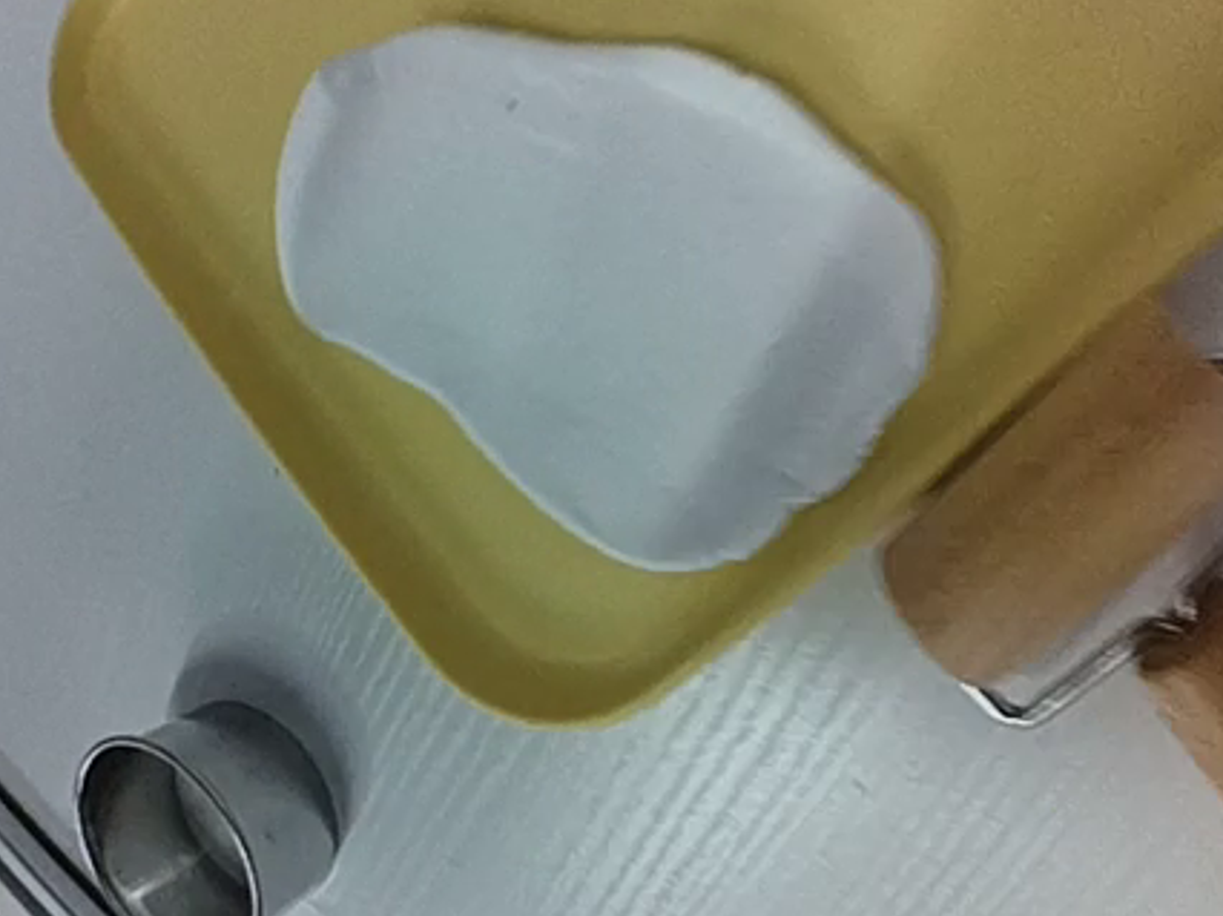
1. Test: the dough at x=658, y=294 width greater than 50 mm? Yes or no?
yes
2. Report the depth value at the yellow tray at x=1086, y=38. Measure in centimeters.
approx. 14.1 cm
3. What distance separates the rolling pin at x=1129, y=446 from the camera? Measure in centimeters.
approx. 12.1 cm
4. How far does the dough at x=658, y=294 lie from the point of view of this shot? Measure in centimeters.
approx. 17.6 cm
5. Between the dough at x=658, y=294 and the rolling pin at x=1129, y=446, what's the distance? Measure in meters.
approx. 0.087 m
